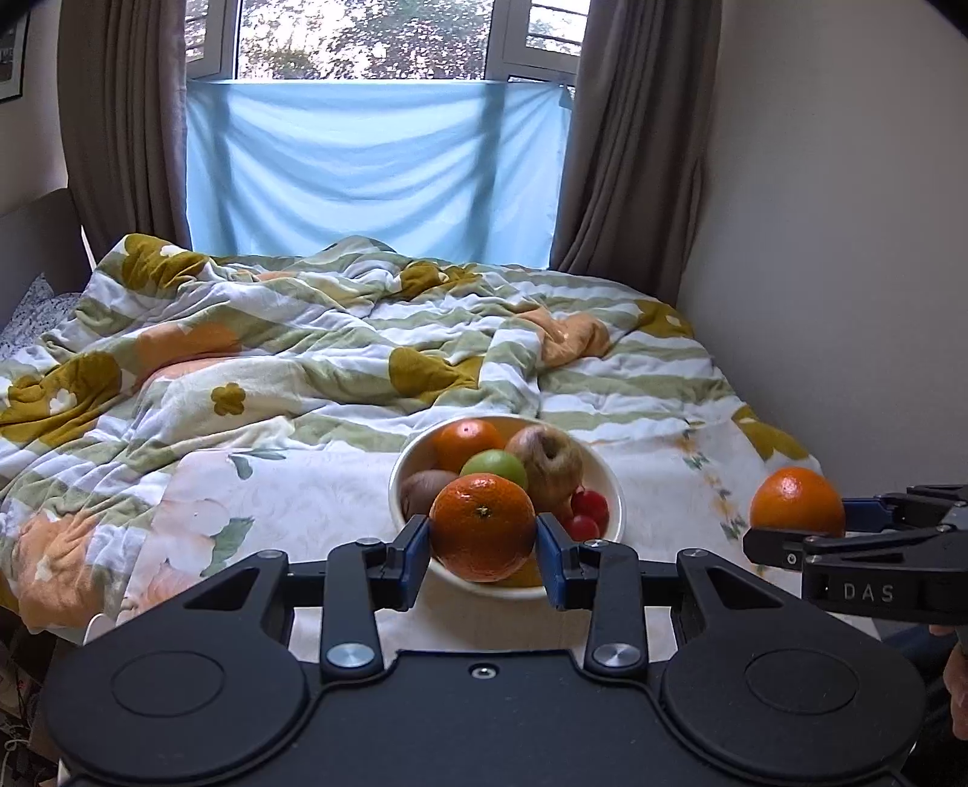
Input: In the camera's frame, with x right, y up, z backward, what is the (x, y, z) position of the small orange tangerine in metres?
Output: (0.000, -0.029, -0.127)
